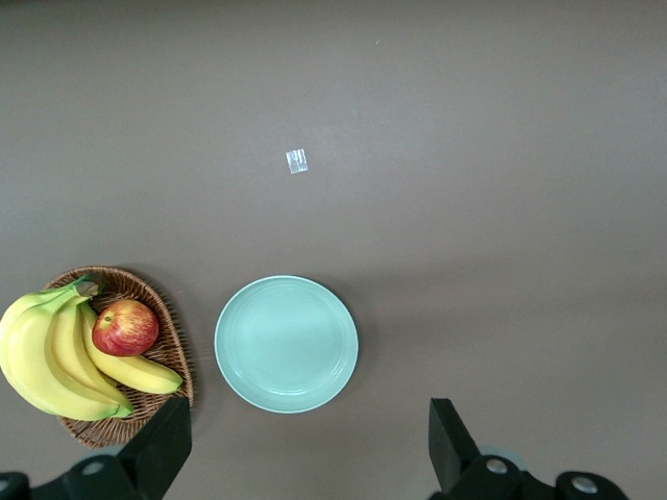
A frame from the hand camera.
the plate physical width (cm) = 20
true distance the plate at (287, 344) to the tiny white scrap at (297, 161) (cm) = 26
depth of the tiny white scrap (cm) = 55
